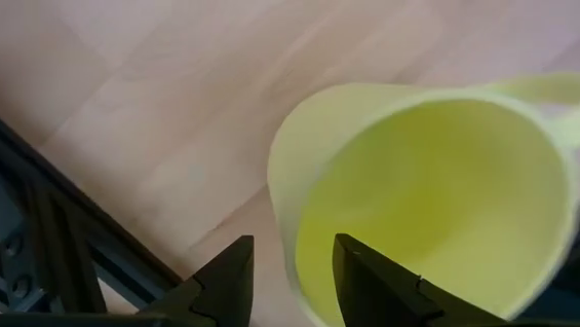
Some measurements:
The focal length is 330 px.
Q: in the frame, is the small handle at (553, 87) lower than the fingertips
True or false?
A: False.
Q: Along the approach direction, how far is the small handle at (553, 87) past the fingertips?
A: 8.4 centimeters.
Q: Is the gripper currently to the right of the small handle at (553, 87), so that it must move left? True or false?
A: False.
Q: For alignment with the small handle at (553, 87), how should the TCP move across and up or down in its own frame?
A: Right 14.5 centimeters, up 4.6 centimeters.
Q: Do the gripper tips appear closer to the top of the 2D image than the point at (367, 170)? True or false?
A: False.
